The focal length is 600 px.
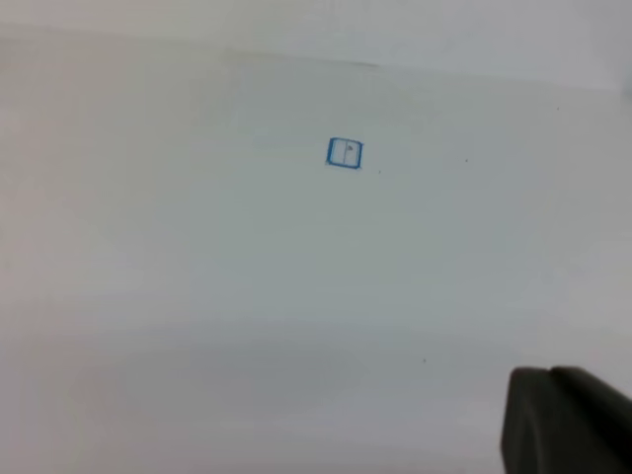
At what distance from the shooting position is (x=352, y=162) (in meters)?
0.45

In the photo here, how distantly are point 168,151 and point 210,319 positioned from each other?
15.2 cm

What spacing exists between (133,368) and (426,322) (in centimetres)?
16.4

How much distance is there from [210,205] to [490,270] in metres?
0.19

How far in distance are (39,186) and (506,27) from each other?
1.363 ft

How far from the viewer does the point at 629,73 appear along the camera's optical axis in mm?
574

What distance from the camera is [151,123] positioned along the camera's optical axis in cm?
44.3

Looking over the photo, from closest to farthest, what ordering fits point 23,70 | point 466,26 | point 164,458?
point 164,458 < point 23,70 < point 466,26

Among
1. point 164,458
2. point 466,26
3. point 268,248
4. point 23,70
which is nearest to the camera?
point 164,458

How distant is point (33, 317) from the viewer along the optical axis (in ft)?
1.01

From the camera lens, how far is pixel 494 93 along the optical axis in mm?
559

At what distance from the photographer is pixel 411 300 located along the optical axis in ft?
1.18

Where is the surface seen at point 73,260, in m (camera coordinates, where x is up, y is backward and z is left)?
(-0.003, -0.339, 0.130)

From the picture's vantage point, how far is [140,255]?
0.35 meters

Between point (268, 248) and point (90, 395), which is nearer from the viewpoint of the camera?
point (90, 395)

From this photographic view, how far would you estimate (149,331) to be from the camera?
313mm

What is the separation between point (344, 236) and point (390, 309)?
0.208 ft

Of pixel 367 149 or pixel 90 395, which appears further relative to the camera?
pixel 367 149

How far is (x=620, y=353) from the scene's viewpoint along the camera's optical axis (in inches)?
14.09

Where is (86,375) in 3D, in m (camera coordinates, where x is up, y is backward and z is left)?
(-0.058, -0.289, 0.105)

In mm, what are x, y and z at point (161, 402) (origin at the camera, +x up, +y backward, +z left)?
(-70, -286, 68)

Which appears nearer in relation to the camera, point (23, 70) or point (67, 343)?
point (67, 343)

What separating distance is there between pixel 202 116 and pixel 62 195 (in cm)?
13.2
